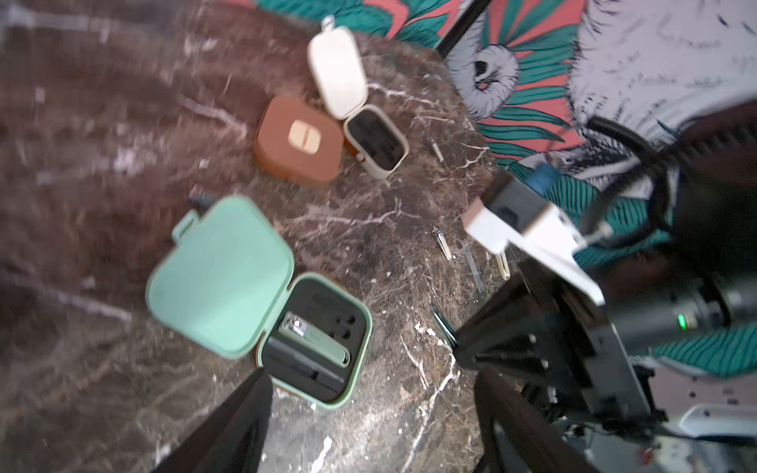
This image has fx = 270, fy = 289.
tcp to the small clipper seen at (295, 329) along the approach axis, how far
Use inches.
5.3 in

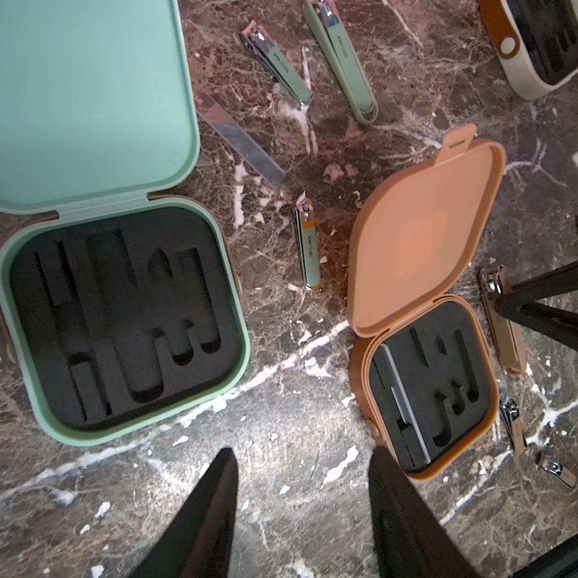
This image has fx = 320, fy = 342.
tcp to the mint green case seen at (40, 95) along the approach axis, how far
Use inches.
3.7 in

